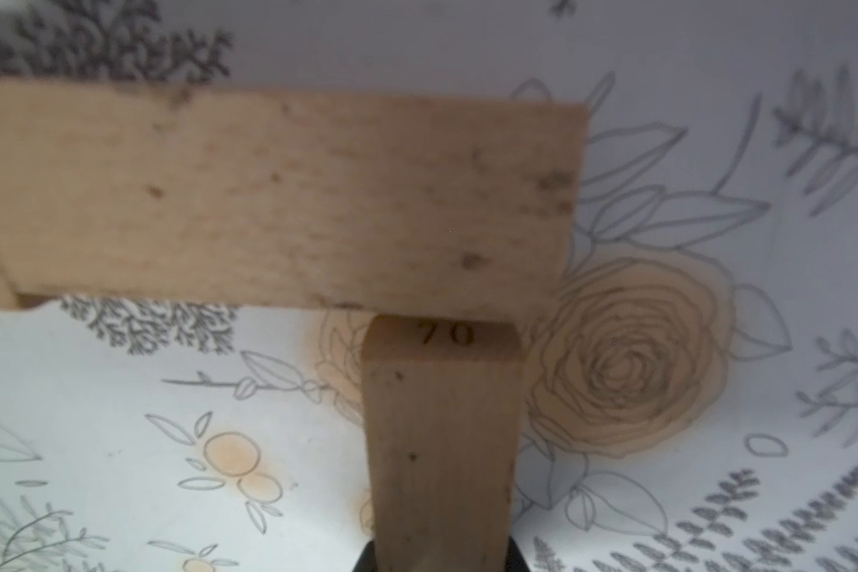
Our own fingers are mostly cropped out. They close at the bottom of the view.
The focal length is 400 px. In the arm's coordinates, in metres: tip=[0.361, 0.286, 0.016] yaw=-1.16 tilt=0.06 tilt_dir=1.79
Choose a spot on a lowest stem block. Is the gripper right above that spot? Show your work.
Lowest stem block: at (427, 520)
Going straight down, the gripper lands at: (437, 562)
Gap right in the image ≈ -0.002 m
Gap up in the image ≈ 0.026 m
Image right, in the arm's axes = (cos(yaw), sin(yaw)) = (cos(-1.16), sin(-1.16)) = (0.399, -0.917)
Image up, in the arm's axes = (-sin(yaw), cos(yaw)) = (0.917, 0.399)
Move = gap right × image right + gap up × image up = -0.002 × (0.399, -0.917) + 0.026 × (0.917, 0.399) = (0.023, 0.012) m
Target = tip + move = (0.361, 0.286) + (0.023, 0.012) = (0.384, 0.298) m
Length of the move = √(0.023² + 0.012²) = 0.026 m
Lined up (within 0.02 m)? 0.026 ≥ 0.02, so no
